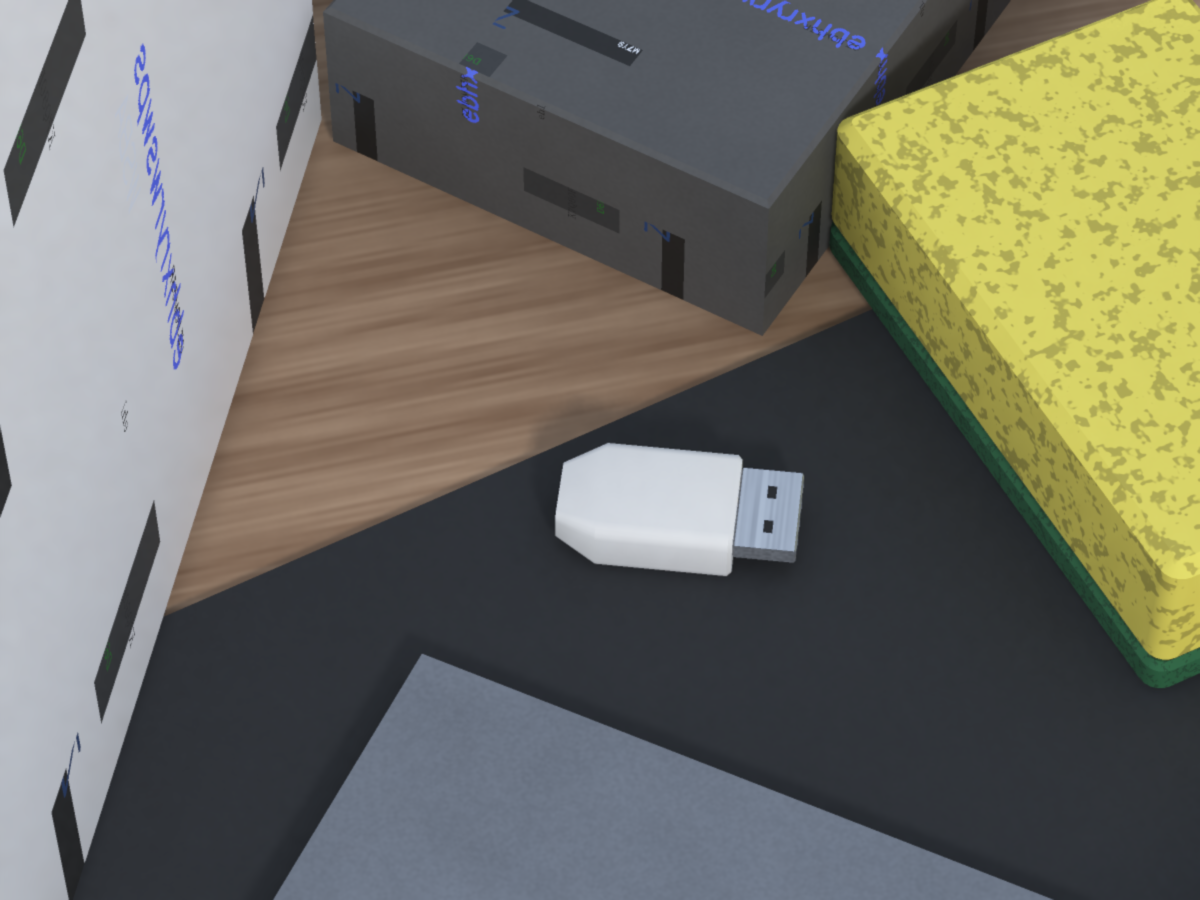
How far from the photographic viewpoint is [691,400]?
587 mm

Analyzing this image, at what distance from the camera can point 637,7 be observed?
23.46 inches

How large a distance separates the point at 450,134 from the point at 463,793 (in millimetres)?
113

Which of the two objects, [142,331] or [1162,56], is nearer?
[142,331]

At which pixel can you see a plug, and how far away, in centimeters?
[676, 509], 56.3 centimeters

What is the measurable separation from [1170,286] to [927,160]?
4.1 centimetres

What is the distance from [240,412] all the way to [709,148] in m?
0.079

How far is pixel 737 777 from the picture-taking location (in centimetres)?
54.1

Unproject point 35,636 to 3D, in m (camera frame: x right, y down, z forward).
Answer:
(-0.070, 0.023, 0.492)

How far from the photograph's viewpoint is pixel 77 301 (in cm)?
48.8

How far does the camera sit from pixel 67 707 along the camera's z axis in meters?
0.514

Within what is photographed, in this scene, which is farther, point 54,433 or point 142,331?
point 142,331

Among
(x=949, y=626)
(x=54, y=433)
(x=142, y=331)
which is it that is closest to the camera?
(x=54, y=433)

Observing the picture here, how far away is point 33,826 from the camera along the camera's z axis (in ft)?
1.659

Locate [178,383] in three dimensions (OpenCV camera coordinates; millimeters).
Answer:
(-58, -9, 549)

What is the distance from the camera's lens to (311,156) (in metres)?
0.618

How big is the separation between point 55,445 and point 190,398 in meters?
0.071

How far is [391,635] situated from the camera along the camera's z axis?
1.840 feet
